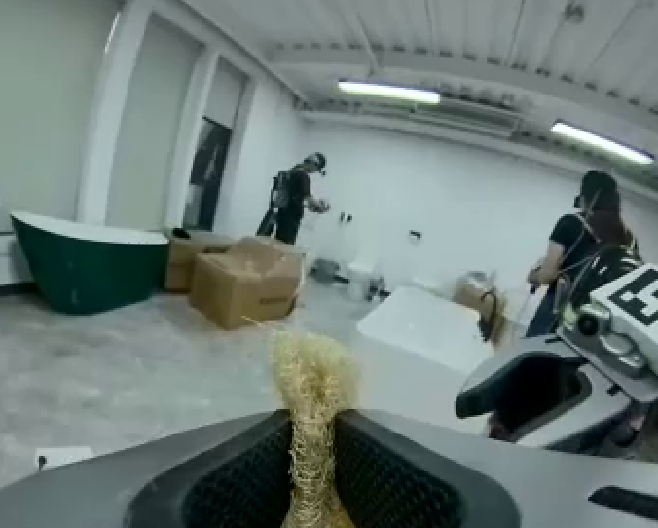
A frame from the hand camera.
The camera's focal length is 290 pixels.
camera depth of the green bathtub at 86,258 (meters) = 1.6
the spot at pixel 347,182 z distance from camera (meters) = 4.5
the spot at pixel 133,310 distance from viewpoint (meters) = 2.0
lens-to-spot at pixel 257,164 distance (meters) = 3.9
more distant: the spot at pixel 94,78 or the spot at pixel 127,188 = spot at pixel 127,188
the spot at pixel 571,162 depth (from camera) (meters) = 3.2
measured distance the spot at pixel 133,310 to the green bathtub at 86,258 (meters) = 0.6
